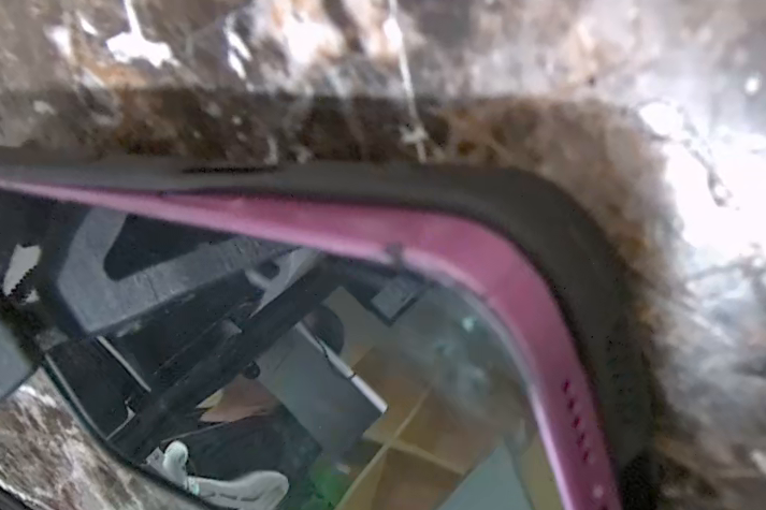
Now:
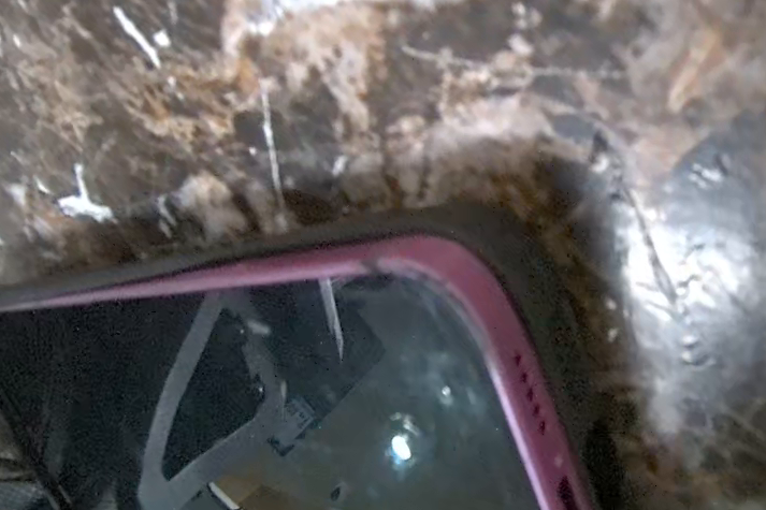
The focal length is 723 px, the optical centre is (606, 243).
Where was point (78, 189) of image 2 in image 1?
[129, 22]
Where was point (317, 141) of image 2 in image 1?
out of view
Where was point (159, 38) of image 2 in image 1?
out of view
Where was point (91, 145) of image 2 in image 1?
out of view
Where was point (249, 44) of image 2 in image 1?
out of view
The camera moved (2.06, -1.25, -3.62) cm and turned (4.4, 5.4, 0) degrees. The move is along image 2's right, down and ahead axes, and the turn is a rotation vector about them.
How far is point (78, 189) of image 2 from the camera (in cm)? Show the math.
Match in image 1: (129, 22)
Lens distortion: small, but non-square pixels can throw off triangulation
Estimated depth: about 13.5 cm
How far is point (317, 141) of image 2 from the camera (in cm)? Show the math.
Match in image 1: out of view, so can't triangulate
Estimated depth: about 10.4 cm
